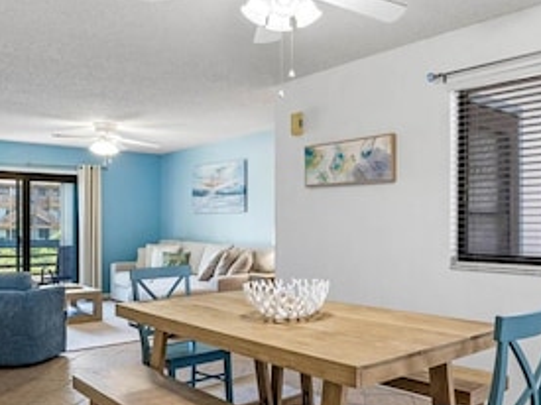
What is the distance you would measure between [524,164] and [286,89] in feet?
6.98

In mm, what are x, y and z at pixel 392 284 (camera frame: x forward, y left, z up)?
(3718, -814, -542)

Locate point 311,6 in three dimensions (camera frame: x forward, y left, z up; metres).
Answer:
(2.26, -0.17, 0.76)

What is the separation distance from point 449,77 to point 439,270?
3.83 ft

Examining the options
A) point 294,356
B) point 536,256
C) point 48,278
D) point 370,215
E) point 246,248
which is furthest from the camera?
point 48,278

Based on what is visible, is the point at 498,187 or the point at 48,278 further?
the point at 48,278

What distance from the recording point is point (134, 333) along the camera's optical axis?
5.82m

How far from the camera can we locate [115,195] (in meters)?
8.97

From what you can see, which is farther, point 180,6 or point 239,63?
point 239,63

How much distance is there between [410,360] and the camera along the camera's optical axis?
65.7 inches

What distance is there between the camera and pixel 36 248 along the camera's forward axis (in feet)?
28.2

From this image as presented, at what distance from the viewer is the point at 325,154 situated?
422cm

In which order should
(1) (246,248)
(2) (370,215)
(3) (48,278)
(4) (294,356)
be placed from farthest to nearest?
(3) (48,278)
(1) (246,248)
(2) (370,215)
(4) (294,356)

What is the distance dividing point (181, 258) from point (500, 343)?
262 inches

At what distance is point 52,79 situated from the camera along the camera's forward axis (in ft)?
15.4

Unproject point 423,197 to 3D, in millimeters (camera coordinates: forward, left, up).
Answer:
(3528, -969, 29)

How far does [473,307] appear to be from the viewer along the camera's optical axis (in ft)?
10.6

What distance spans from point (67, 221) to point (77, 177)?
0.68 m

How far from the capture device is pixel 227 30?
3.48 m

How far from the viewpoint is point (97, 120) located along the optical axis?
6.44 metres

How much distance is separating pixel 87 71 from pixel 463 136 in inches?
110

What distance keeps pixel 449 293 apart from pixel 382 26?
164 centimetres
